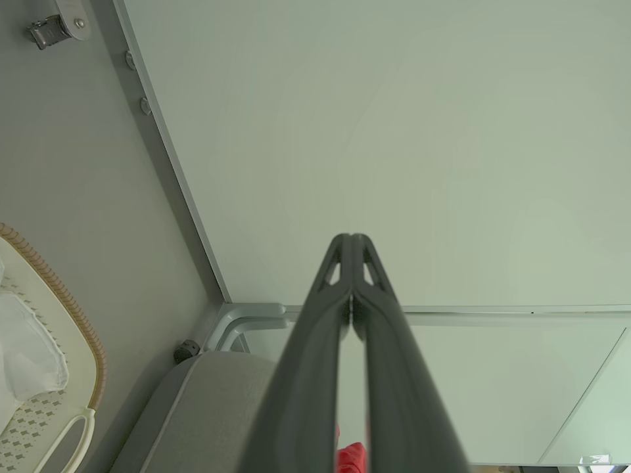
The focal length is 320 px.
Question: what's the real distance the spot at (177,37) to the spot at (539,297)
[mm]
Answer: 998 millimetres

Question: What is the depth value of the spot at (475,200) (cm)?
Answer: 65.4 centimetres

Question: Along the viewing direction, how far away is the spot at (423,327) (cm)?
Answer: 87.1 centimetres

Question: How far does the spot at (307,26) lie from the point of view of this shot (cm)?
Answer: 54.0 centimetres

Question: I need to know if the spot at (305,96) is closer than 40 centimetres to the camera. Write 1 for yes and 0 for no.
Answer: 0

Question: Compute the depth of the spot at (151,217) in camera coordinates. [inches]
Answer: 30.2 inches

